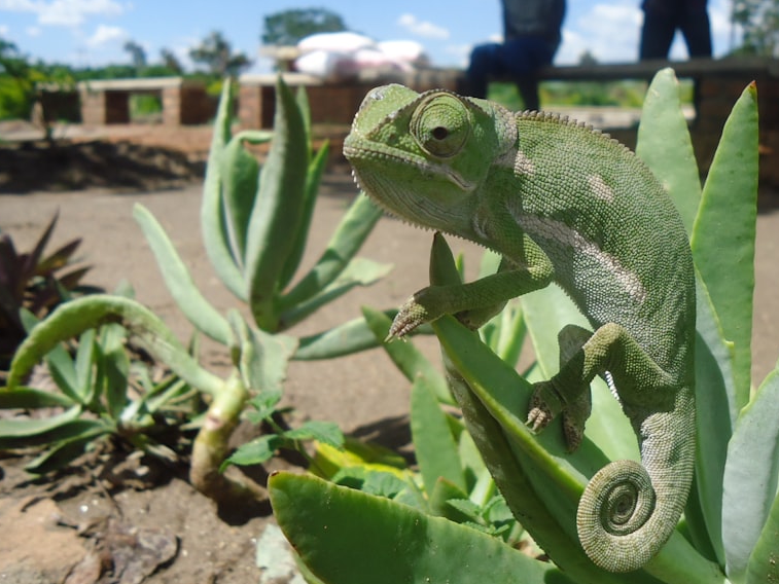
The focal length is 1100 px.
<question>At what distance from the camera does the green chameleon appear? [cm] Format: JSON</question>
<answer>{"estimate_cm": 25.9}</answer>
